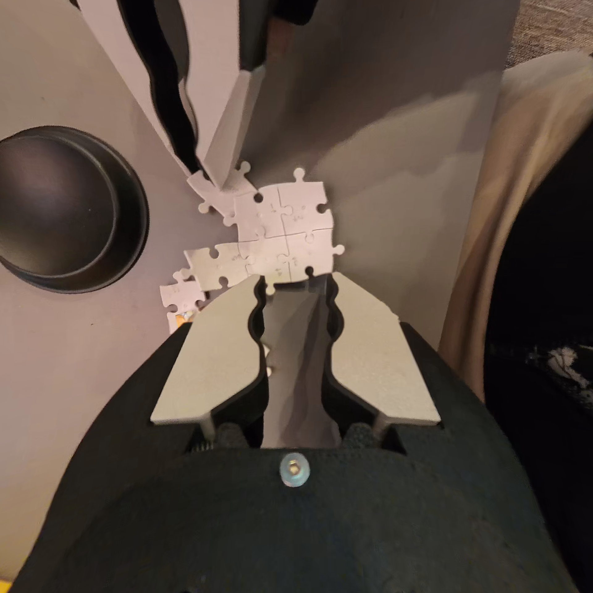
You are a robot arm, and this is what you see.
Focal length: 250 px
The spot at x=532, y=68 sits 16.8 centimeters from the camera.
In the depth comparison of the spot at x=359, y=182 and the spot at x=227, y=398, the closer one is the spot at x=227, y=398.
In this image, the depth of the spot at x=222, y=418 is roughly 6.4 centimeters.
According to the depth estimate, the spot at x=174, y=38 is 10.4 centimeters from the camera.
